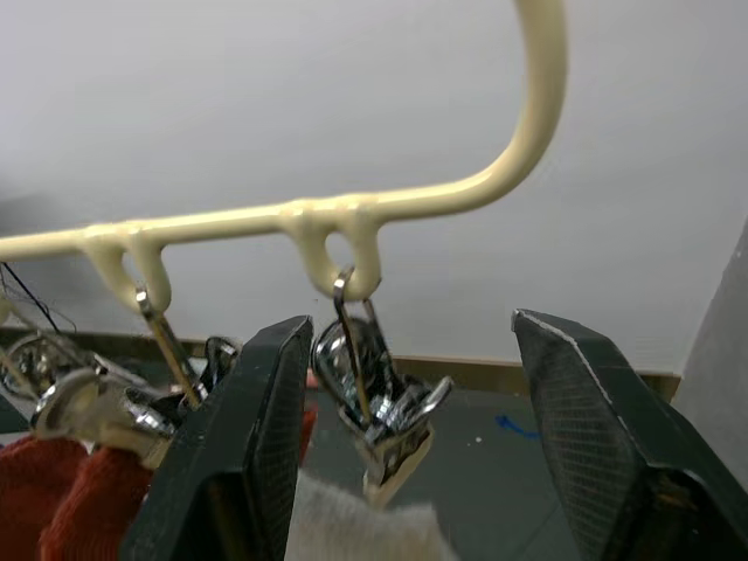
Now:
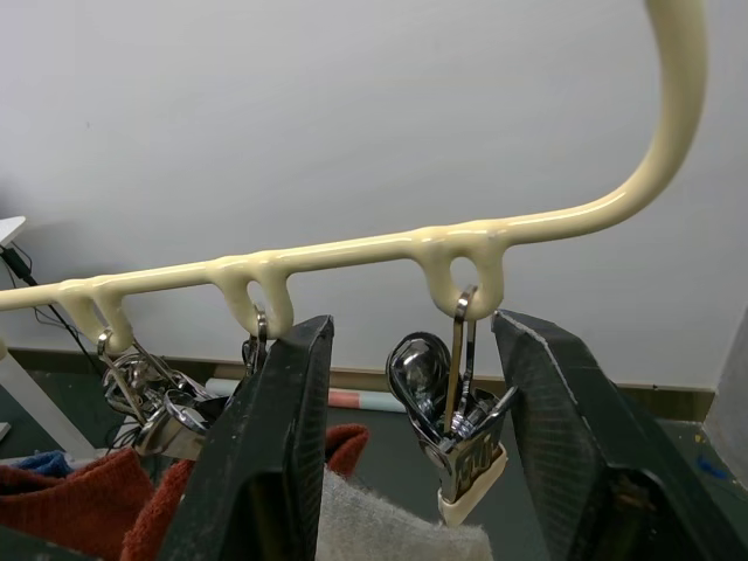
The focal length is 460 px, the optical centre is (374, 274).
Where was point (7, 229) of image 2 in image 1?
out of view
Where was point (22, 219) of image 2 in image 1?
out of view
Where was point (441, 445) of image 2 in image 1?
moved
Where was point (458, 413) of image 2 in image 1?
moved
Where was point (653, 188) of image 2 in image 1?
moved
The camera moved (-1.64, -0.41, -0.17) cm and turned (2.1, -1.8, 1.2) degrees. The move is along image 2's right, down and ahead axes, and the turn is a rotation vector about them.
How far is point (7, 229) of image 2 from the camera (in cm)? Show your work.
Match in image 1: out of view, so can't triangulate
Depth by eye ~ 84.1 cm
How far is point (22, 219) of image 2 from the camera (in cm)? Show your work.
Match in image 1: out of view, so can't triangulate
Depth by eye ~ 86.5 cm
